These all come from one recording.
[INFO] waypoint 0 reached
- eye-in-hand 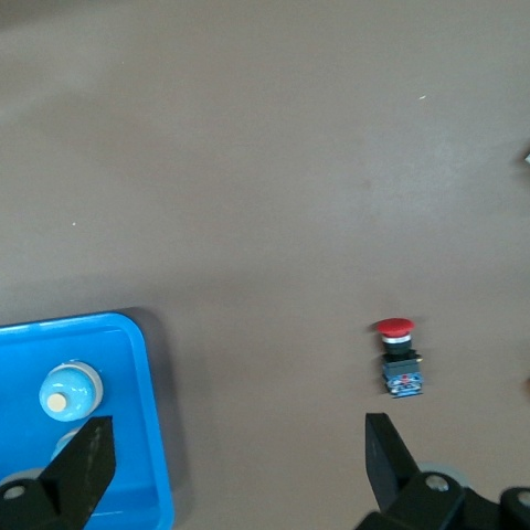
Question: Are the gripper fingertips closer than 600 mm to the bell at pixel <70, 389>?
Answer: Yep.

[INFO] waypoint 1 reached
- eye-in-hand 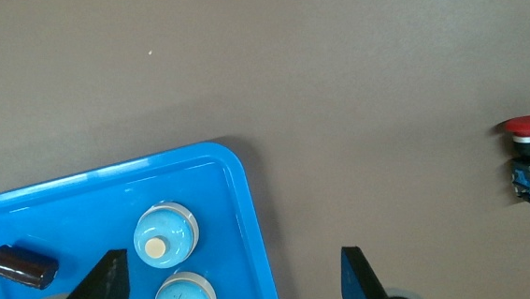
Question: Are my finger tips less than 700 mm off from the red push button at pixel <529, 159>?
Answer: Yep.

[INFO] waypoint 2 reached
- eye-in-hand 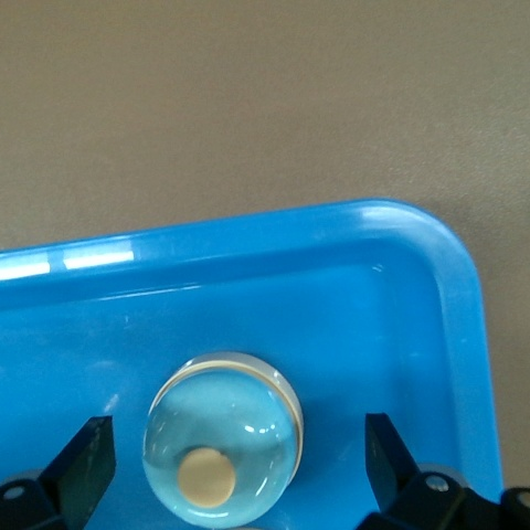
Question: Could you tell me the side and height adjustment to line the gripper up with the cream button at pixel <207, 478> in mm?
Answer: Left: 9 mm, down: 7 mm.

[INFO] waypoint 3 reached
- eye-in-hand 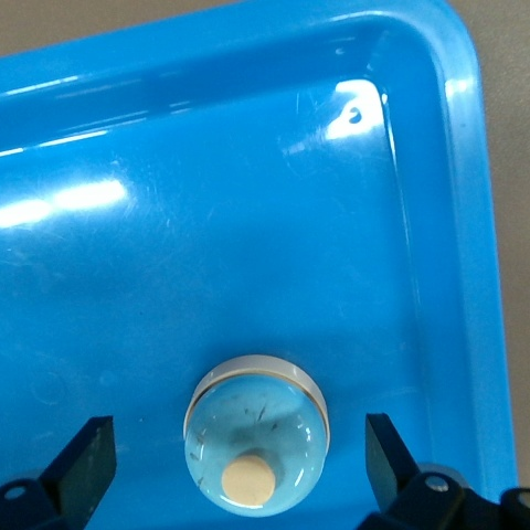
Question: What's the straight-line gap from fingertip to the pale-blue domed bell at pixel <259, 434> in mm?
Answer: 9 mm.

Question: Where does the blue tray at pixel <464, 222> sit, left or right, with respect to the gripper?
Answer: Right.

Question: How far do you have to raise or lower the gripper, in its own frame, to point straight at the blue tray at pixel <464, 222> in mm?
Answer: Up: 76 mm.

